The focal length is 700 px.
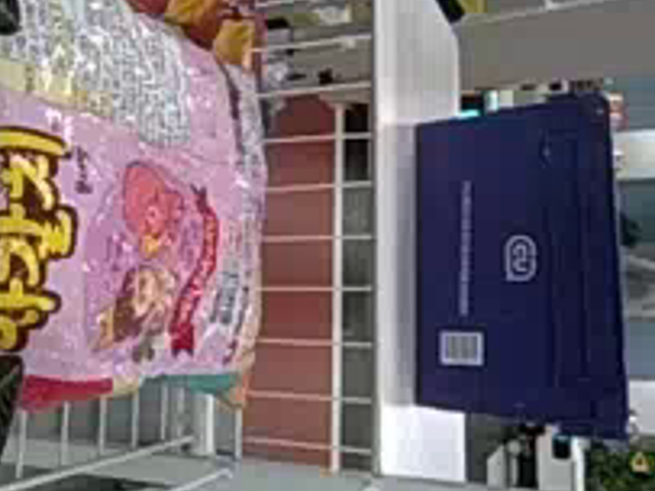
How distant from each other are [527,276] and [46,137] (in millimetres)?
1035

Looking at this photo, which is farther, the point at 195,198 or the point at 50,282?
the point at 195,198

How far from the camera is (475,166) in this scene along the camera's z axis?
1.207m

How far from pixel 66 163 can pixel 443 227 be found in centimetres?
105.5

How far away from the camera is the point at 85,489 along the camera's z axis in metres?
1.619

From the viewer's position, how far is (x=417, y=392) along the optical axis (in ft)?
3.950

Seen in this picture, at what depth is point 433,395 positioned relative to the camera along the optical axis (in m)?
1.187

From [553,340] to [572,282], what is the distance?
0.095 m

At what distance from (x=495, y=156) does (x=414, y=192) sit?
0.500 ft

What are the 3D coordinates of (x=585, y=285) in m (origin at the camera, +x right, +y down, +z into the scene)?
(0.395, 0.060, 1.105)

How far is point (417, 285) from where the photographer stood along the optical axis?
48.45 inches

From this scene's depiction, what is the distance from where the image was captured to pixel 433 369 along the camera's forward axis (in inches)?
47.01

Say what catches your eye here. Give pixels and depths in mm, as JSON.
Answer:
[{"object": "pink bag", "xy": [62, 240], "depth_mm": 202}]

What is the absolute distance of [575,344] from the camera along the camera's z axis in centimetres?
110.1

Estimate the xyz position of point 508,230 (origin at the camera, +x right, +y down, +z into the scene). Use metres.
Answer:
(0.295, -0.026, 1.169)

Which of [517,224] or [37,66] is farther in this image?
[517,224]

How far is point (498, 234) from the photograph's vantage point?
3.860 feet
